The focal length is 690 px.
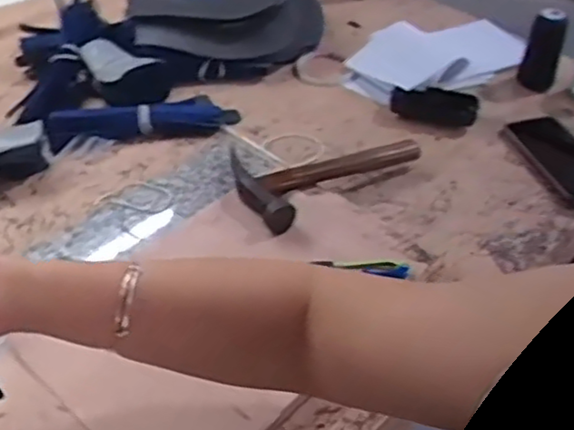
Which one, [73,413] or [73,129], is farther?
[73,129]

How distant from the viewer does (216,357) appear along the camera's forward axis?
46.9 cm

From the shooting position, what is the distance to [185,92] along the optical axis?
90.8cm

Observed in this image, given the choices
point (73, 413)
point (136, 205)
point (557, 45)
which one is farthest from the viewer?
point (557, 45)

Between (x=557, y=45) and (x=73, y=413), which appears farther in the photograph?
(x=557, y=45)

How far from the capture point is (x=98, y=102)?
863mm

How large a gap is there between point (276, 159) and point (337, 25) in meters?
0.366

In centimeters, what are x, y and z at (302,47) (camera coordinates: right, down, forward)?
(2.2, -23.4, 96.3)

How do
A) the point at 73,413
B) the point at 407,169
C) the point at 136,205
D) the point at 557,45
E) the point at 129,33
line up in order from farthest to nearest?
the point at 557,45
the point at 129,33
the point at 407,169
the point at 136,205
the point at 73,413

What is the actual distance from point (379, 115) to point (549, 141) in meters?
0.214

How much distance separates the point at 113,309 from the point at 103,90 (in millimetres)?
479

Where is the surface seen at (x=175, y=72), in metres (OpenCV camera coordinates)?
(-0.144, -0.185, 0.897)

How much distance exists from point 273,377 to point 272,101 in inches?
19.48

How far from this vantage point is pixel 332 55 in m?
1.004

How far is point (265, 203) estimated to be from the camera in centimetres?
70.2

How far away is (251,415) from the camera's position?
1.753 ft

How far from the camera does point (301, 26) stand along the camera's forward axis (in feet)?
3.173

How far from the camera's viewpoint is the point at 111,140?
814 mm

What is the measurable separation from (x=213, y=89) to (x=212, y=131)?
0.092 meters

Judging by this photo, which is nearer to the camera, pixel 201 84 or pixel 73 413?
pixel 73 413

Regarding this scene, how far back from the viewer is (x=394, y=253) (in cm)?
67.8

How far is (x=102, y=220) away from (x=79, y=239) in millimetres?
31

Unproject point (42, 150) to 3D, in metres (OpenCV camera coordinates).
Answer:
(-0.278, -0.074, 0.792)
